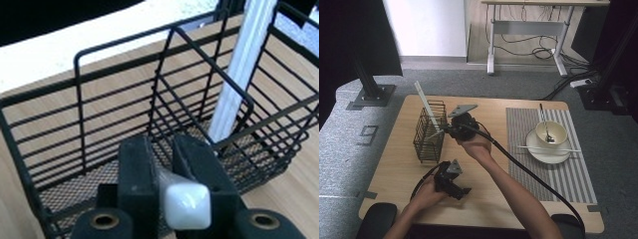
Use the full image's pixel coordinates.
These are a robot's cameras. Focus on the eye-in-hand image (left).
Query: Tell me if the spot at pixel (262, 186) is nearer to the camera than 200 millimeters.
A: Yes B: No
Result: B: No
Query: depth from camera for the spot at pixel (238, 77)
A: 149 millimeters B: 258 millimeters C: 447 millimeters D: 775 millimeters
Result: B: 258 millimeters
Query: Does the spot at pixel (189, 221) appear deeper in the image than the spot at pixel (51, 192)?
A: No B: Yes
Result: A: No
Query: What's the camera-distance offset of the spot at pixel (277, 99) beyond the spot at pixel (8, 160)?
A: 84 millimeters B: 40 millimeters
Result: A: 84 millimeters
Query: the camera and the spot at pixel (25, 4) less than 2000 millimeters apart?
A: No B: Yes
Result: B: Yes
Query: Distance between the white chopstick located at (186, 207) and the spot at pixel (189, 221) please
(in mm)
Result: 3 millimeters
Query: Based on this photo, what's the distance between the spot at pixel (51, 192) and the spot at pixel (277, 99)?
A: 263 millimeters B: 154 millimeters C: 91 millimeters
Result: A: 263 millimeters
